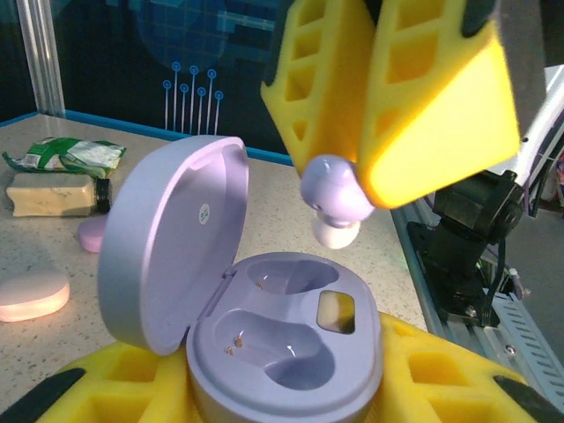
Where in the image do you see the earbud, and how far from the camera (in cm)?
[335,198], 7.4 cm

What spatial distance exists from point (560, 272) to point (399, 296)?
311 millimetres

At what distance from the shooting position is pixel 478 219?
0.38 metres

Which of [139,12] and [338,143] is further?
[139,12]

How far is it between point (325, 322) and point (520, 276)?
0.55 m

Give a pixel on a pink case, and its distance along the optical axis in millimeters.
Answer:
[33,295], 287 millimeters

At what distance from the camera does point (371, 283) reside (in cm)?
41.6

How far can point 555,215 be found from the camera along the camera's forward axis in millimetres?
708

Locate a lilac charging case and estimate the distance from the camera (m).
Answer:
(291, 344), 0.071 m

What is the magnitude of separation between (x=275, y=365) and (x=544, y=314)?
502mm

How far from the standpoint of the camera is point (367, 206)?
0.08 m

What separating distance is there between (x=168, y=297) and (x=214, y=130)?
0.71 metres

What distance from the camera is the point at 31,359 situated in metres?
0.27

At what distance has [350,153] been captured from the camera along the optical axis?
0.317 ft

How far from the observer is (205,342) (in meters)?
0.06

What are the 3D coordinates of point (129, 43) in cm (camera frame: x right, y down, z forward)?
(-30.1, -33.1, 67.3)

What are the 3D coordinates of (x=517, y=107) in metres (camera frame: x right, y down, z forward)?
(0.051, -0.022, 0.073)

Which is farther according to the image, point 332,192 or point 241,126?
point 241,126

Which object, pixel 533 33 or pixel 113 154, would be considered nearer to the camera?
pixel 533 33

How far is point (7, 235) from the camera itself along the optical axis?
0.38 metres
